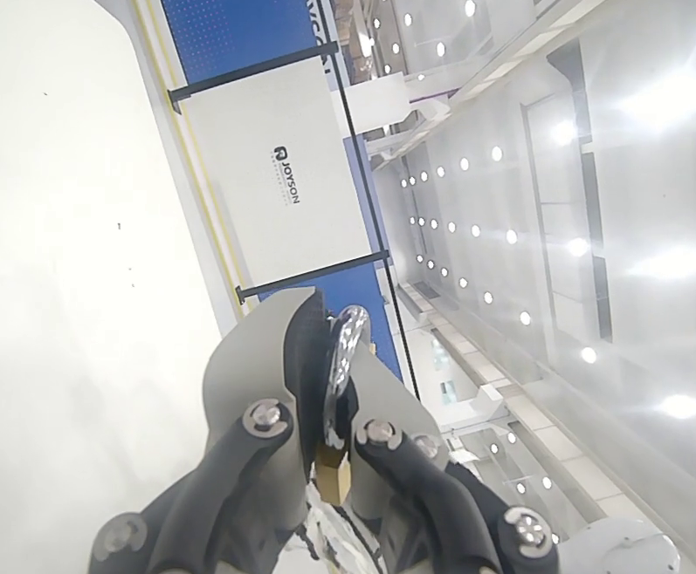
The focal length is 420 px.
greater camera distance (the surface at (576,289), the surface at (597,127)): The surface at (576,289)
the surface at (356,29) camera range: 7.1 meters
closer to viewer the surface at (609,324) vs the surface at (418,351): The surface at (609,324)
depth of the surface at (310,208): 2.9 meters
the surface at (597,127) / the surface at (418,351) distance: 4.0 meters
